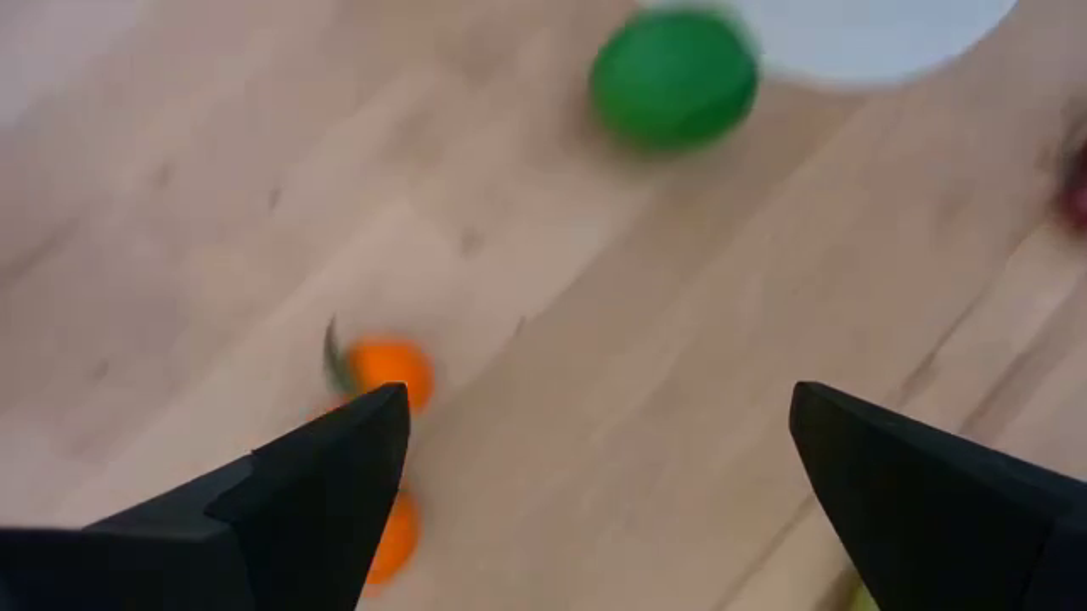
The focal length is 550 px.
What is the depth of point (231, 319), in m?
0.265
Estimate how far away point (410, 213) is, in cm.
28.2
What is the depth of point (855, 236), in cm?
32.7
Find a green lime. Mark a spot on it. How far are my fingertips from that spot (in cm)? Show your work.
Where the fingertips would meet: pixel (598, 407), depth ≈ 11.0 cm
Green lime: pixel (673, 78), depth ≈ 25.1 cm
Ahead = object depth − fingertip depth = 25.1 − 11.0 = 14.1 cm
Right of the fingertips ≈ 4.7 cm
Down from the fingertips ≈ -12.5 cm
Total distance = √(ahead² + right² + down²) = √(14.1² + 4.7² + (-12.5)²) = 19.4 cm
